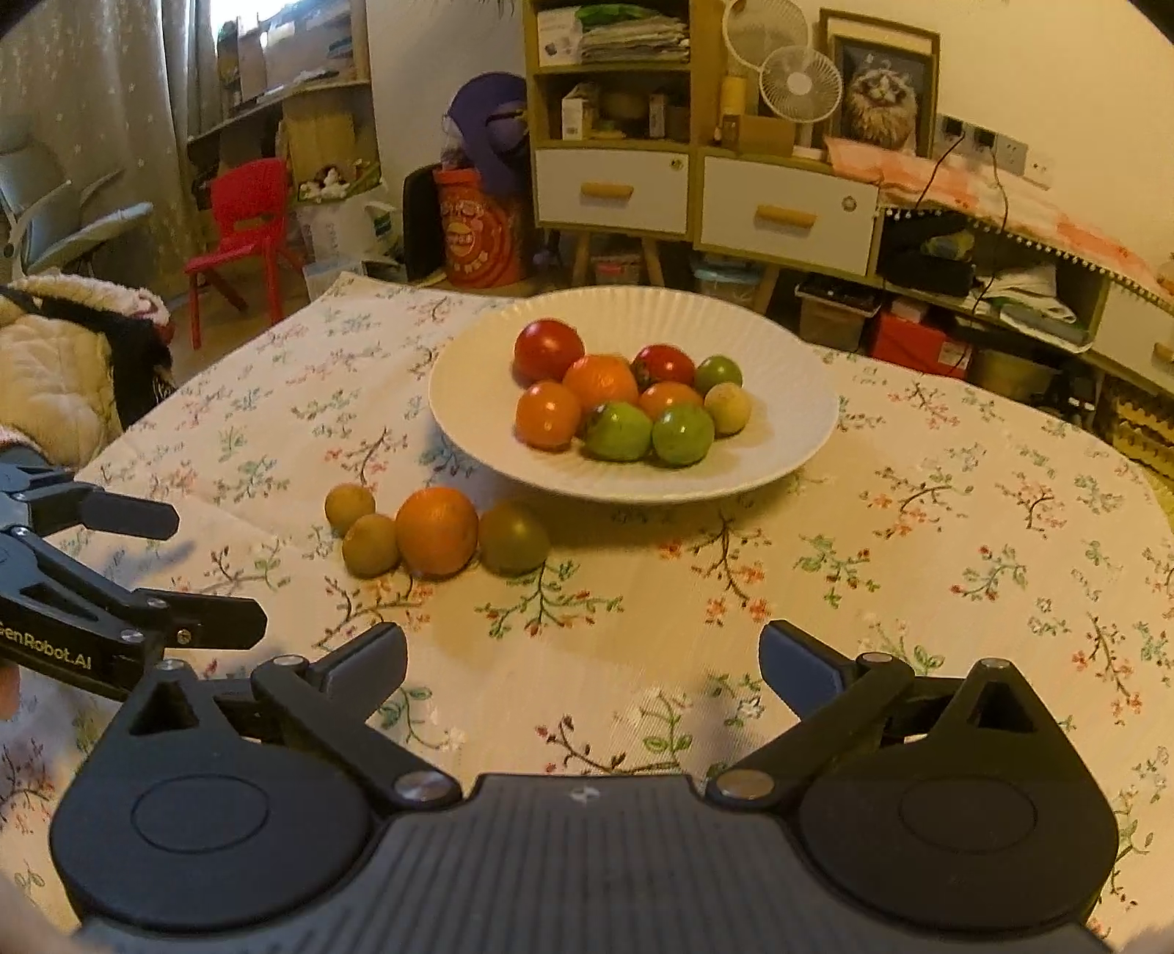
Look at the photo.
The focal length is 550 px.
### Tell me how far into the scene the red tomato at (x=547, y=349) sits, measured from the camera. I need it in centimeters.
27.8 cm

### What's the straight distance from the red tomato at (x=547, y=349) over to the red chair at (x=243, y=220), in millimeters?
1623 mm

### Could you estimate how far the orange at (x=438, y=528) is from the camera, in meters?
0.209 m

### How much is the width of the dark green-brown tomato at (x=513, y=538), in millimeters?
30 mm

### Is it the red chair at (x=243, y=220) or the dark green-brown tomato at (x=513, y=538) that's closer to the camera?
the dark green-brown tomato

